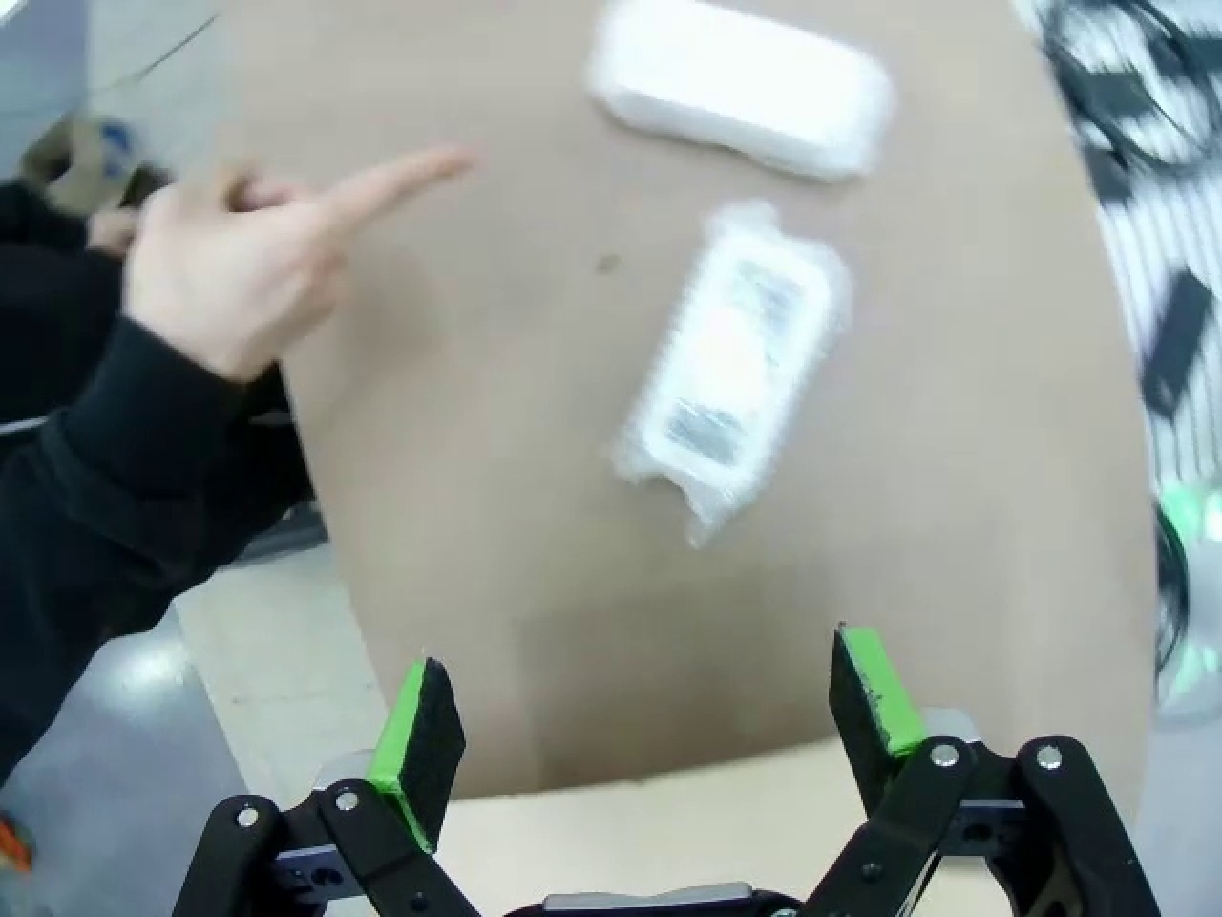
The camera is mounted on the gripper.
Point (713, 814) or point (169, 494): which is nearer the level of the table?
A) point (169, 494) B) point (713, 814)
B) point (713, 814)
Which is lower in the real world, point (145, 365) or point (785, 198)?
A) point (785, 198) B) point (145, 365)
A) point (785, 198)
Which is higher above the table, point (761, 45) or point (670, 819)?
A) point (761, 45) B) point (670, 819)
B) point (670, 819)
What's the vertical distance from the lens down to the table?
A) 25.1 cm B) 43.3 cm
B) 43.3 cm
